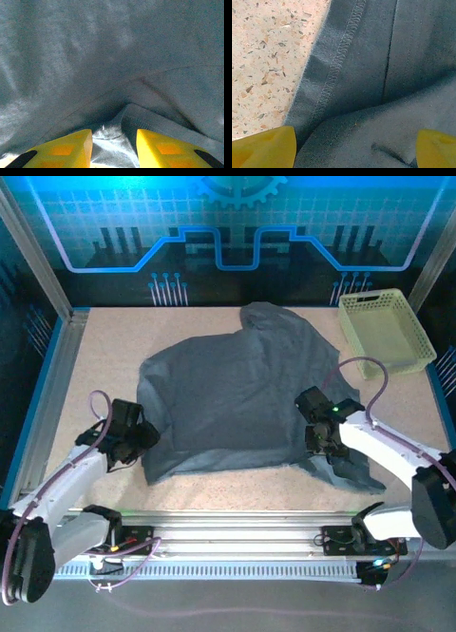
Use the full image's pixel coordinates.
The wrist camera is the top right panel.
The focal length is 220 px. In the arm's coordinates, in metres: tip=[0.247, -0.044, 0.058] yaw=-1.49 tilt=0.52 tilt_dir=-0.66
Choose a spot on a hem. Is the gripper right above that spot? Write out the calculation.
Hem: pixel (340, 49)
Where the gripper would land: (327, 106)
Offset right in the picture ~ 0.008 m
Offset up in the picture ~ 0.036 m
Picture right, in the arm's axes = (cos(yaw), sin(yaw)) = (cos(-1.49), sin(-1.49)) = (0.081, -0.997)
Picture up, in the arm's axes = (-sin(yaw), cos(yaw)) = (0.997, 0.081)
Move = offset right * picture right + offset up * picture up = 0.008 * (0.081, -0.997) + 0.036 * (0.997, 0.081) = (0.037, -0.005) m
Target = tip + move = (0.247, -0.044) + (0.037, -0.005) = (0.284, -0.049) m
Length of the move = sqrt(0.037**2 + (-0.005)**2) = 0.037 m
Lined up (within 0.02 m)? 0.037 >= 0.02, so no
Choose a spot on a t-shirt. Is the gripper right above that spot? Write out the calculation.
T-shirt: pixel (358, 20)
Where the gripper would land: (327, 106)
Offset right in the picture ~ 0.019 m
Offset up in the picture ~ 0.055 m
Picture right, in the arm's axes = (cos(yaw), sin(yaw)) = (cos(-1.49), sin(-1.49)) = (0.081, -0.997)
Picture up, in the arm's axes = (-sin(yaw), cos(yaw)) = (0.997, 0.081)
Move = offset right * picture right + offset up * picture up = 0.019 * (0.081, -0.997) + 0.055 * (0.997, 0.081) = (0.056, -0.014) m
Target = tip + move = (0.247, -0.044) + (0.056, -0.014) = (0.303, -0.058) m
Length of the move = sqrt(0.056**2 + (-0.014)**2) = 0.058 m
Lined up (within 0.02 m)? 0.058 >= 0.02, so no
